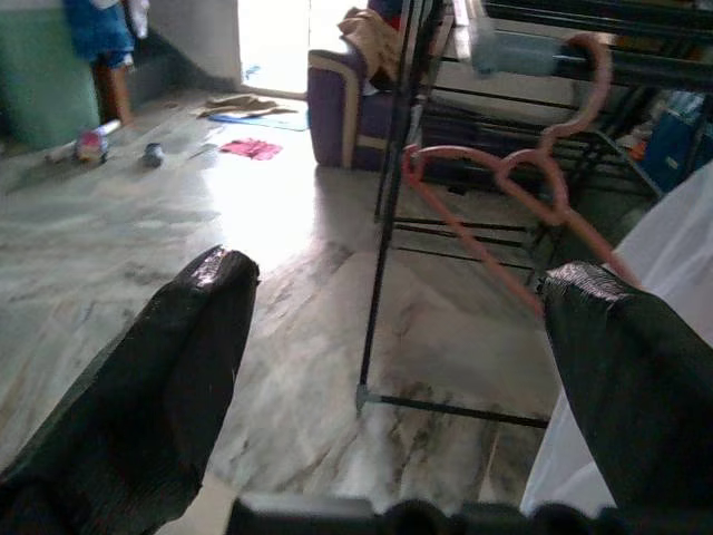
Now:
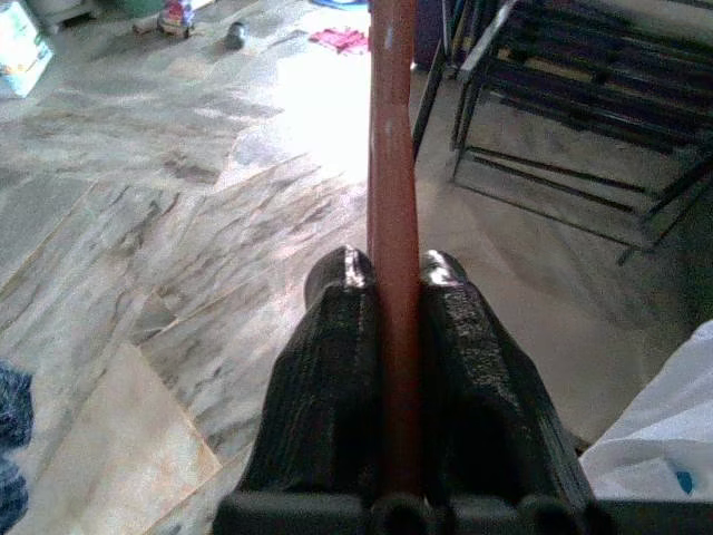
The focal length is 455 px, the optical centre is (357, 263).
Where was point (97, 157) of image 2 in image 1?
[50, 281]
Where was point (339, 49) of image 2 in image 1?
[251, 155]
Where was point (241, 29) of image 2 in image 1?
[158, 148]
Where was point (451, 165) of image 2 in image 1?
[379, 234]
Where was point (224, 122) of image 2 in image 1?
[168, 230]
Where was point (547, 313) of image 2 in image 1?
[492, 331]
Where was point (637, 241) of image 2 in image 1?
[532, 266]
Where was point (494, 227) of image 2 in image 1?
[429, 276]
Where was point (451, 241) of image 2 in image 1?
[399, 293]
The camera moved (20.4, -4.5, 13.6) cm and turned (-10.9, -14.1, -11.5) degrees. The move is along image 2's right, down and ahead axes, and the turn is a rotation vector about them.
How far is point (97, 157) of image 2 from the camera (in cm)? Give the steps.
In image 1: (50, 281)
Lens distortion: small
Corrected for the turn = (50, 281) rotated by (10.9, 14.1, 11.5) degrees = (198, 152)
Parallax in x = 198 - 97 = 101 px
Pixels from centre = 198 - 357 = -159 px
Depth = (focal length · move right - pixels from centre · move ahead) / parallax = (455 · 20.4 - (-159) · 13.6) / 101 = (9282 - (-2162.4)) / 101 = 11444.4 / 101 = 113.3 cm
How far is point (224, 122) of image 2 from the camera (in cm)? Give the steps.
In image 1: (168, 230)
Lens distortion: small
Corrected for the turn = (168, 230) rotated by (10.9, 14.1, 11.5) degrees = (303, 120)
Parallax in x = 303 - 224 = 79 px
Pixels from centre = 303 - 357 = -54 px
Depth = (focal length · move right - pixels from centre · move ahead) / parallax = (455 · 20.4 - (-54) · 13.6) / 79 = (9282 - (-734.4)) / 79 = 10016.4 / 79 = 126.8 cm
